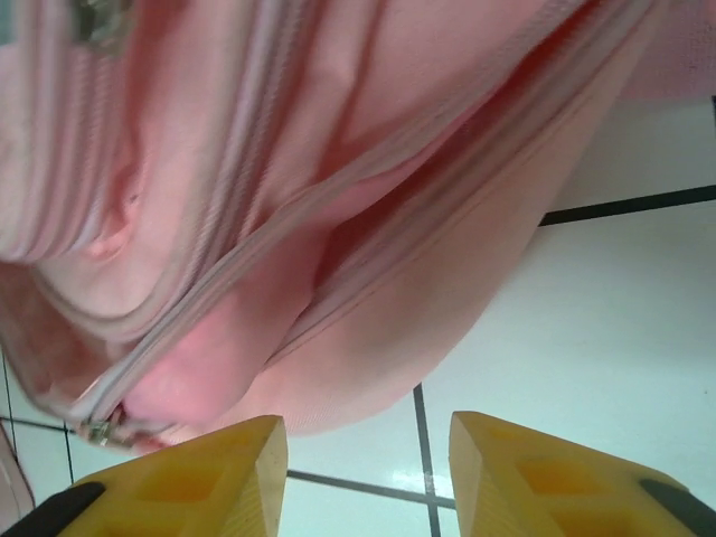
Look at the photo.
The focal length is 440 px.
Input: On a round trip from its current spot to the metal zip slider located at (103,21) and back, does the gripper's outbound leg head left in the camera view?
Output: Yes
Input: Which side of the photo is the metal zip slider not on, left or right?
Output: Right
